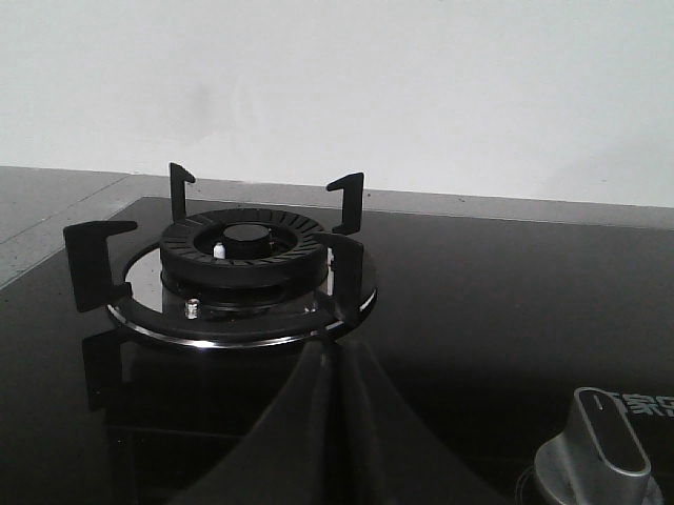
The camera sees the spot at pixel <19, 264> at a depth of 38.2 cm.
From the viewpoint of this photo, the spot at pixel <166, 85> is 57.5 cm away.
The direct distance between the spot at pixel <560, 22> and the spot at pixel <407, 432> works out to 55.4 cm.
